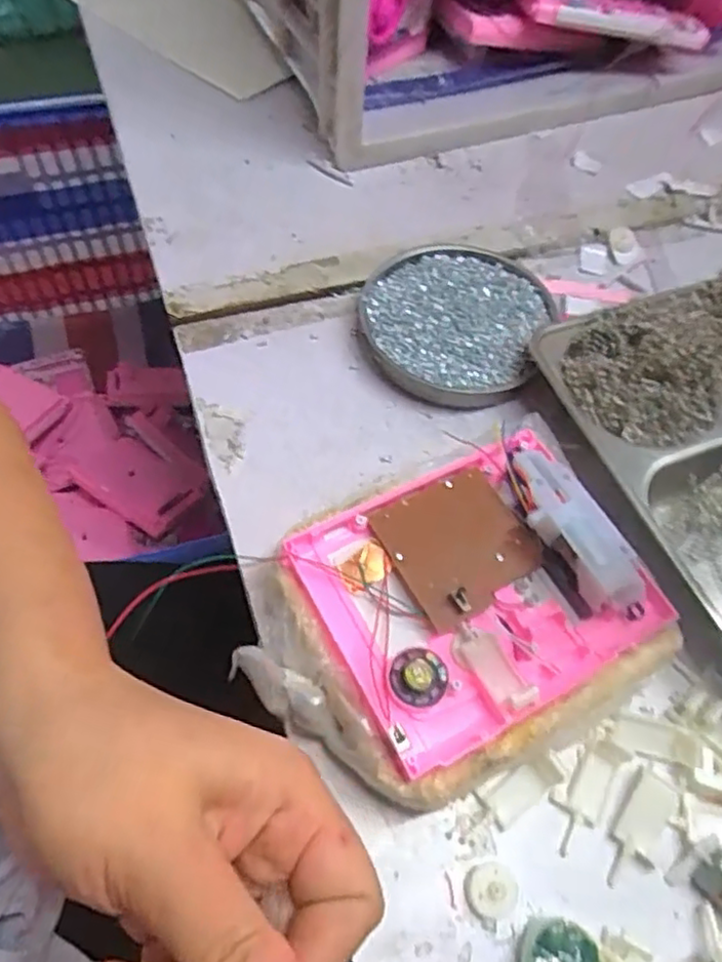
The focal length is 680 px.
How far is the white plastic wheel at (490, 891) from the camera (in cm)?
31.3
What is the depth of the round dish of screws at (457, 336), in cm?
48.1
